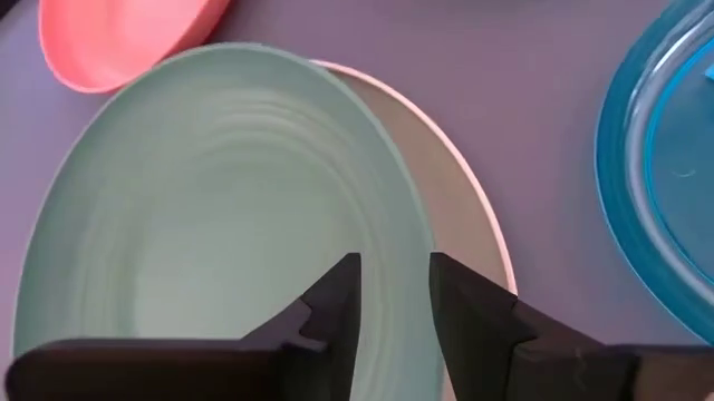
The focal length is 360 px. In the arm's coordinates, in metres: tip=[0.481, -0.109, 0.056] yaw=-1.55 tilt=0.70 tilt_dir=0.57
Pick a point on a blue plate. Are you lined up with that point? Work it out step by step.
Blue plate: at (655, 129)
Spot straight below the gripper: (435, 274)
Gap right in the image ≈ 0.086 m
Gap up in the image ≈ 0.051 m
Image right, in the arm's axes = (cos(yaw), sin(yaw)) = (cos(-1.55), sin(-1.55)) = (0.021, -1.000)
Image up, in the arm's axes = (-sin(yaw), cos(yaw)) = (1.000, 0.021)
Move = gap right × image right + gap up × image up = 0.086 × (0.021, -1.000) + 0.051 × (1.000, 0.021) = (0.053, -0.085) m
Target = tip + move = (0.481, -0.109) + (0.053, -0.085) = (0.534, -0.194) m
Distance to move = √(0.053² + (-0.085)²) = 0.100 m
Lined up (within 0.02 m)? 0.100 ≥ 0.02, so no
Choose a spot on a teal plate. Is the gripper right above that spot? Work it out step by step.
Teal plate: at (231, 179)
Spot straight below the gripper: (435, 274)
Gap right in the image ≈ -0.108 m
Gap up in the image ≈ 0.052 m
Image right, in the arm's axes = (cos(yaw), sin(yaw)) = (cos(-1.55), sin(-1.55)) = (0.021, -1.000)
Image up, in the arm's axes = (-sin(yaw), cos(yaw)) = (1.000, 0.021)
Move = gap right × image right + gap up × image up = -0.108 × (0.021, -1.000) + 0.052 × (1.000, 0.021) = (0.050, 0.109) m
Target = tip + move = (0.481, -0.109) + (0.050, 0.109) = (0.531, 0.000) m
Distance to move = √(0.050² + 0.109²) = 0.120 m
Lined up (within 0.02 m)? 0.120 ≥ 0.02, so no
